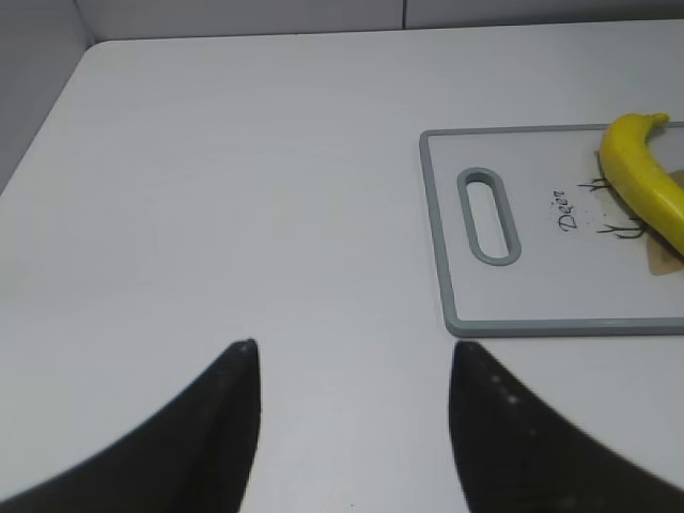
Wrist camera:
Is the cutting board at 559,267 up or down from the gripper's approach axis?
Down
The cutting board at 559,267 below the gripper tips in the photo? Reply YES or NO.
NO
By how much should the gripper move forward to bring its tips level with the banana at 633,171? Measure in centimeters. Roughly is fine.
About 32 cm
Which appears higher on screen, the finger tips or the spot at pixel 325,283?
The spot at pixel 325,283
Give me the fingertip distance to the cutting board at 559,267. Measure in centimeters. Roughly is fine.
About 33 cm
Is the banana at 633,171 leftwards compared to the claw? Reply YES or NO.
NO
